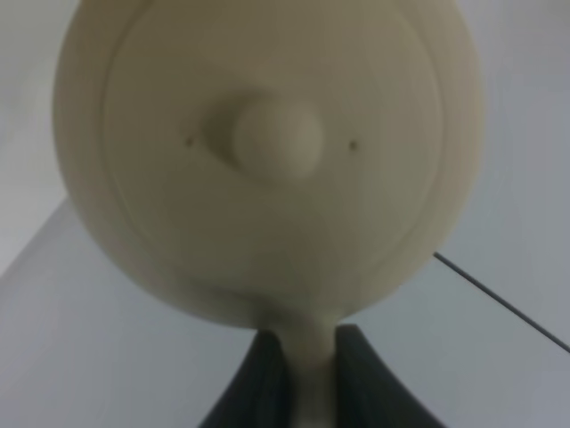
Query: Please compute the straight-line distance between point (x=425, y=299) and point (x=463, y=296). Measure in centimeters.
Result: 2.0
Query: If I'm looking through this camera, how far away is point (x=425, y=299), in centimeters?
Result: 29.3
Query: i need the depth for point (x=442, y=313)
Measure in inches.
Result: 11.5
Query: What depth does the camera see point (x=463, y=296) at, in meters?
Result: 0.289
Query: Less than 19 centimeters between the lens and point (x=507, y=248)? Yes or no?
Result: No
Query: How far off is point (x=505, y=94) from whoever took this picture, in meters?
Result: 0.276
